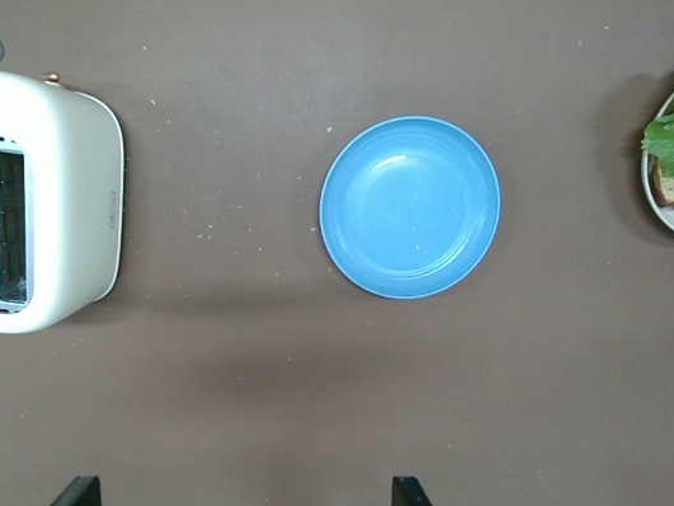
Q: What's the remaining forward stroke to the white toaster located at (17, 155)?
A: 11 in
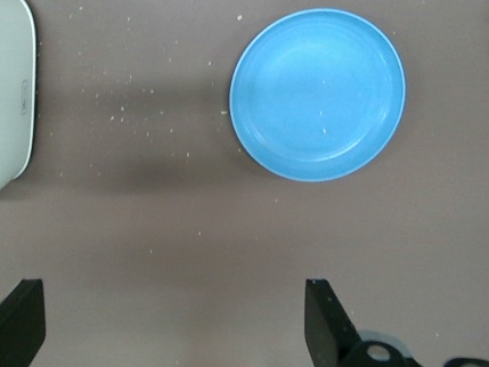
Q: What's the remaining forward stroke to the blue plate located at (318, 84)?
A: 14 in
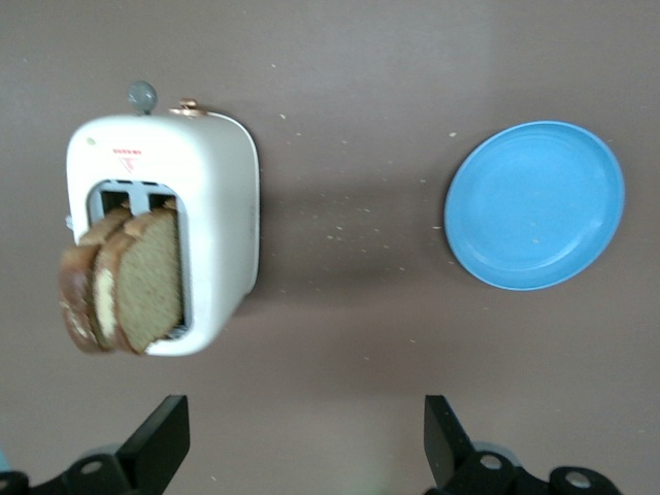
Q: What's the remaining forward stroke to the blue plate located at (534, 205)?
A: 13 in
